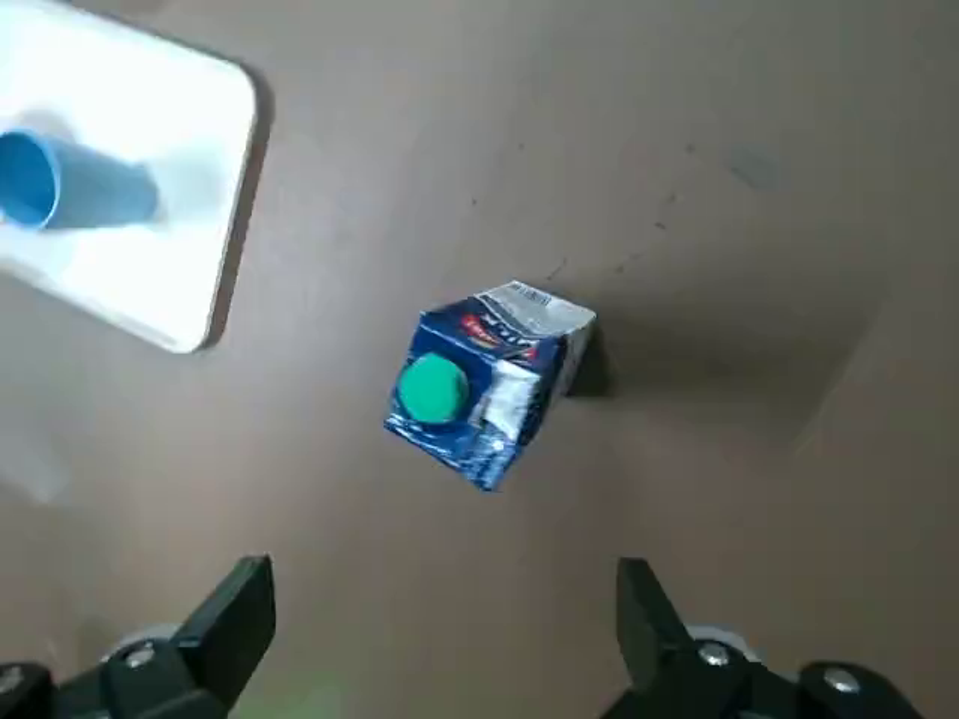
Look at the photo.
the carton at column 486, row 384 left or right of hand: Right
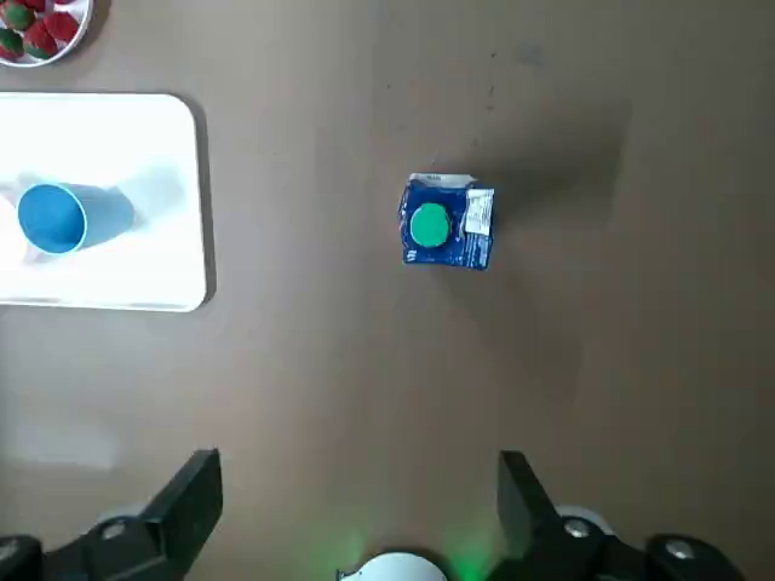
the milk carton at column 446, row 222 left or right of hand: Right
